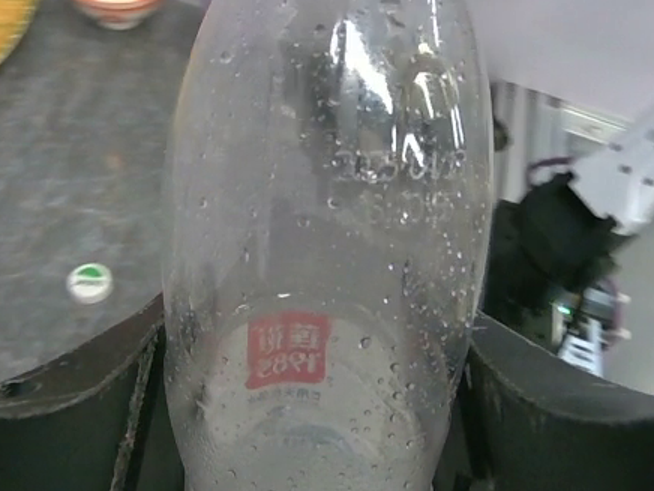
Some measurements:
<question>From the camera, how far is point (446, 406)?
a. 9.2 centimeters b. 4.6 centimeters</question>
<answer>a</answer>
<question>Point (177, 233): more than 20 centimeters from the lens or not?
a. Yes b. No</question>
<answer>b</answer>
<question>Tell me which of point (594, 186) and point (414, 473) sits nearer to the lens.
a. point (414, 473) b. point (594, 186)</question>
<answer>a</answer>
